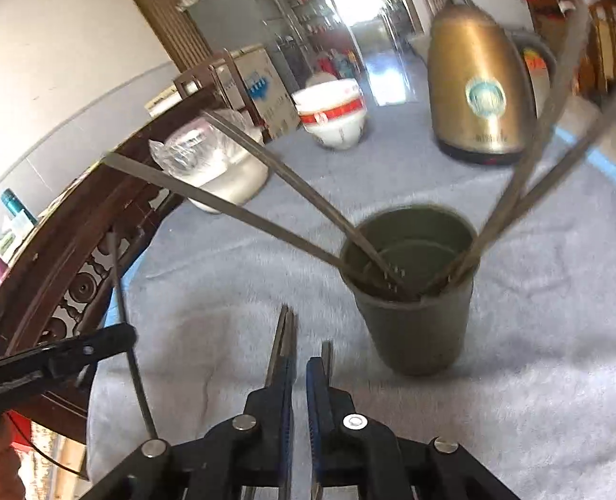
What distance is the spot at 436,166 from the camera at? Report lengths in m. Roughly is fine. 0.37 m
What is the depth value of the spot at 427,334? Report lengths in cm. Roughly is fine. 15 cm
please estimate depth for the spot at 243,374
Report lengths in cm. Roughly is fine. 25 cm
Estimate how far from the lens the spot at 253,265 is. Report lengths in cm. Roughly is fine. 36 cm
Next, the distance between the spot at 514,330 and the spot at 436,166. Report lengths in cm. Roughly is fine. 25 cm
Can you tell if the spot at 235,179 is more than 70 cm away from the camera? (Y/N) N
